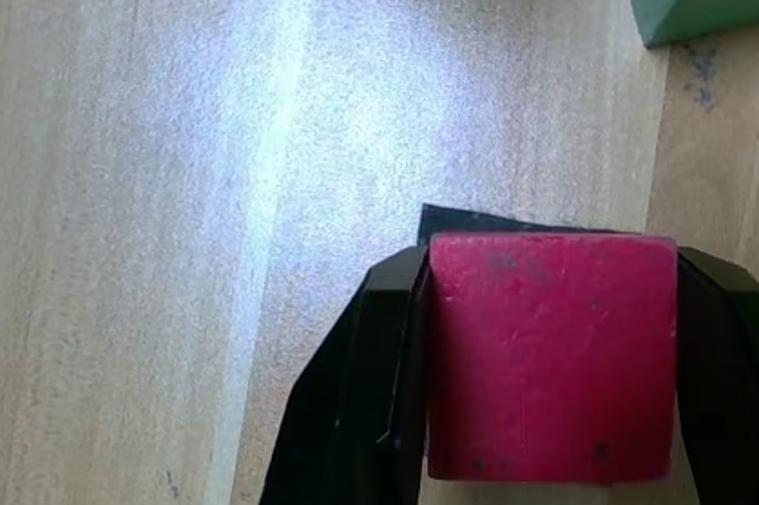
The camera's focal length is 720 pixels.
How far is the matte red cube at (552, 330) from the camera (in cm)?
11.8
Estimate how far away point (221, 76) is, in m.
0.16
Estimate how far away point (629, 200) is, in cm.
15.2
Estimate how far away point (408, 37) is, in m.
0.16
